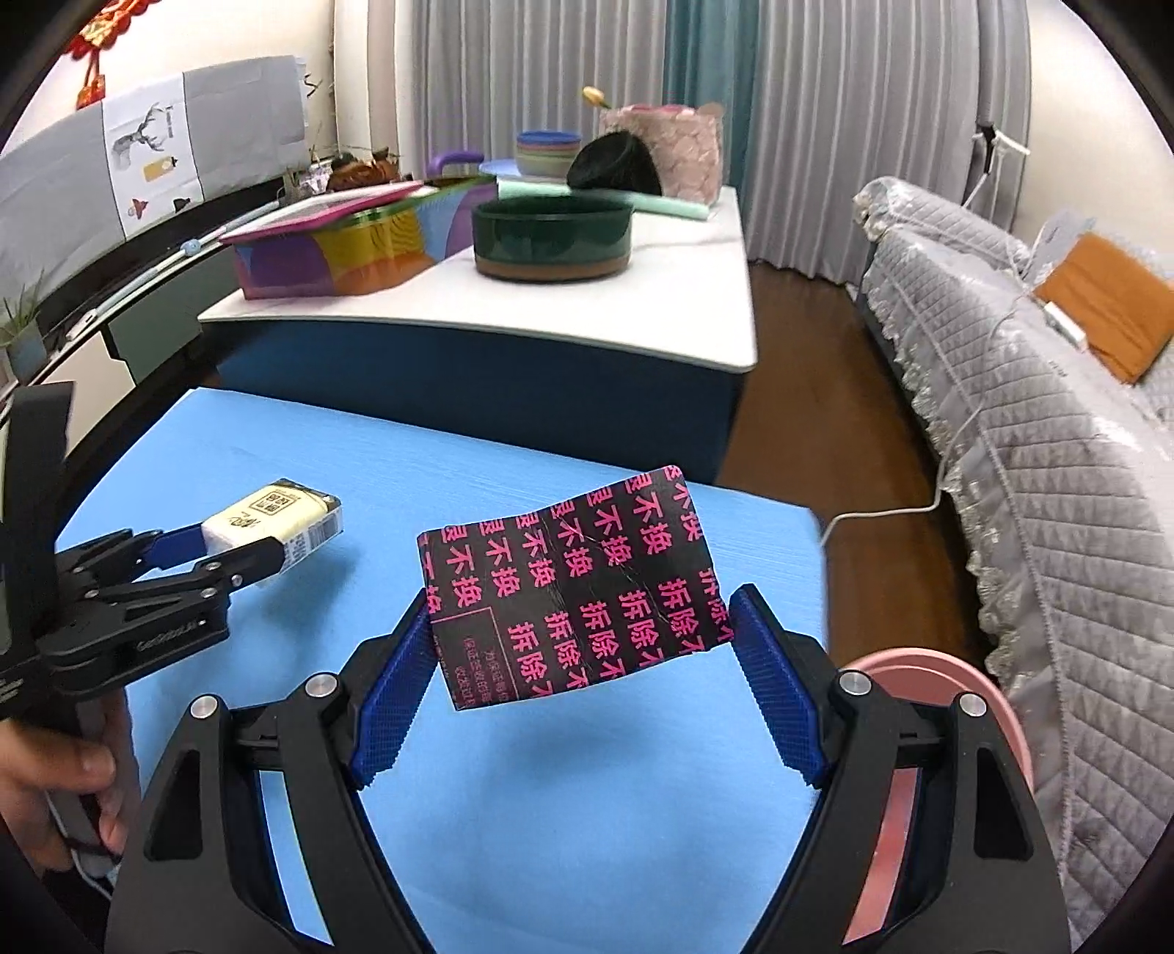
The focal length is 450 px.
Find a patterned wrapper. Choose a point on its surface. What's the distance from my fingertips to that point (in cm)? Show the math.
Where the fingertips would meet: pixel (590, 606), depth ~ 12.9 cm
Patterned wrapper: pixel (601, 584), depth ~ 10.8 cm
Ahead = object depth - fingertip depth = 10.8 - 12.9 = -2.1 cm
Right of the fingertips ~ 0.2 cm
Down from the fingertips ~ -1.1 cm
Distance = sqrt(ahead**2 + right**2 + down**2) = sqrt((-2.1)**2 + 0.2**2 + (-1.1)**2) = 2.4 cm
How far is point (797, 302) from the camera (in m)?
1.484
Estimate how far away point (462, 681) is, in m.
0.099
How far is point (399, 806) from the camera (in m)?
0.162
